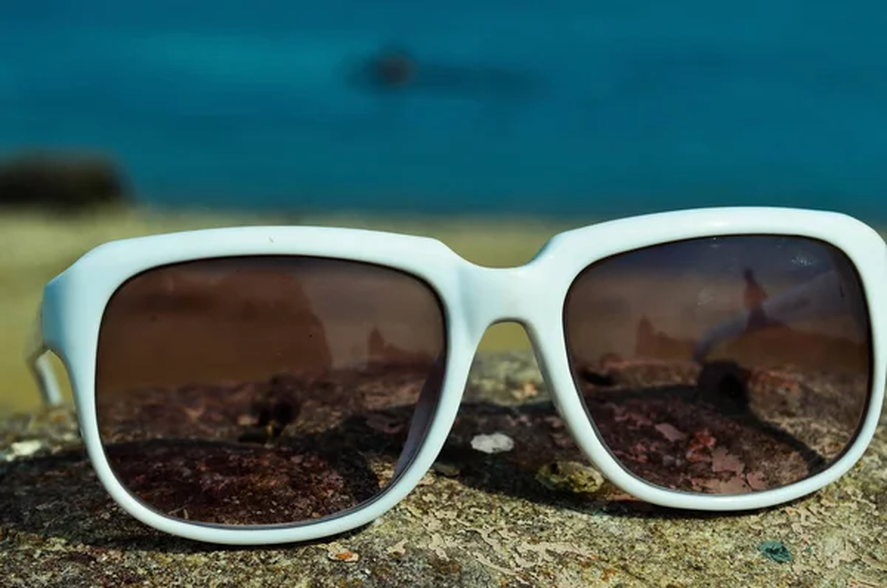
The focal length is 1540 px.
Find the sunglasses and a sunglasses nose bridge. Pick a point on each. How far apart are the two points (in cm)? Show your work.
Sunglasses: at (402, 333), depth: about 26.1 cm
Sunglasses nose bridge: at (500, 294), depth: about 25.4 cm
Gap across the image: about 1.8 cm
Depth gap = 26.1 - 25.4 = 0.7 cm
Total distance = sqrt(gap across the image^2 + depth gap^2) = sqrt(1.8^2 + 0.7^2) = 1.9 cm
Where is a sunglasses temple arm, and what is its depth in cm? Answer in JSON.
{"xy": [782, 310], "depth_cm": 27.6}
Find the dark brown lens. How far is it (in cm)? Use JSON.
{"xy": [265, 384], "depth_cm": 27.7}
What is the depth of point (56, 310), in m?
0.241
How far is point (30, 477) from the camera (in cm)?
27.3
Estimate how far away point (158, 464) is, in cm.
26.1
